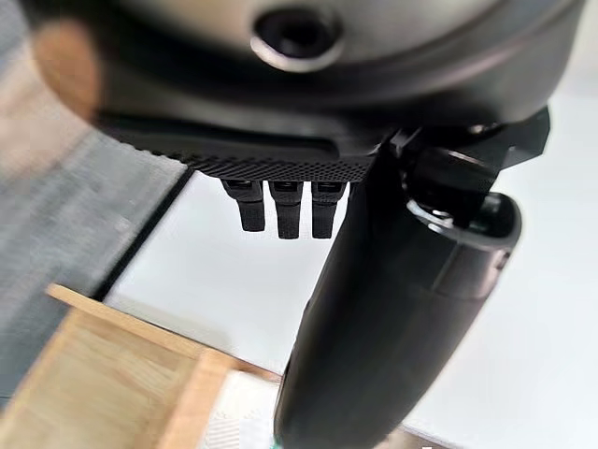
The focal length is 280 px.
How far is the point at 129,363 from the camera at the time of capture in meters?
0.527

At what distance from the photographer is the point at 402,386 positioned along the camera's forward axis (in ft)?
0.220

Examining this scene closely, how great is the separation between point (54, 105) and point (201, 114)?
0.761 meters

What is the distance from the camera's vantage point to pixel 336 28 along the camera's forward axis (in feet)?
0.135

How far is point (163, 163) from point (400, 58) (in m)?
0.940

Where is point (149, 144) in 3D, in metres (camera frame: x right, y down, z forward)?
(-0.035, -0.019, 0.061)

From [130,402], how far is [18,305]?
36.7 centimetres

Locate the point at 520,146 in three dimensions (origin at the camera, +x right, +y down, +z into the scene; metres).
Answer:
(0.041, -0.018, 0.056)

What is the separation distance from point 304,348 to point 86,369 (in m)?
0.662

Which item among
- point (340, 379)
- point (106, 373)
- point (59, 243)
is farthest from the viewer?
point (59, 243)

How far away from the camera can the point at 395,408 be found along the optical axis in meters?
0.071

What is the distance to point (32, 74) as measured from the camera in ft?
1.716

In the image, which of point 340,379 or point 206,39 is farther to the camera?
point 340,379

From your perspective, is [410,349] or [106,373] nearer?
[410,349]

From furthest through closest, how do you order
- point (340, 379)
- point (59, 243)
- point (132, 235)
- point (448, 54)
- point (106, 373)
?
point (132, 235), point (59, 243), point (106, 373), point (340, 379), point (448, 54)

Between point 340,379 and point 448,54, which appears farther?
point 340,379

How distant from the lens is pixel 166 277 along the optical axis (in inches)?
27.71

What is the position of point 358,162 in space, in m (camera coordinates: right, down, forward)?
(0.011, -0.018, 0.070)

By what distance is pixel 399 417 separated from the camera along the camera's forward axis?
74mm

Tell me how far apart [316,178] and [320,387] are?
0.057 metres

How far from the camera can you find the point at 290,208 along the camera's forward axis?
17.7 centimetres

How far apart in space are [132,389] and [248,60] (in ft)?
2.072

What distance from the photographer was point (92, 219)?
711mm
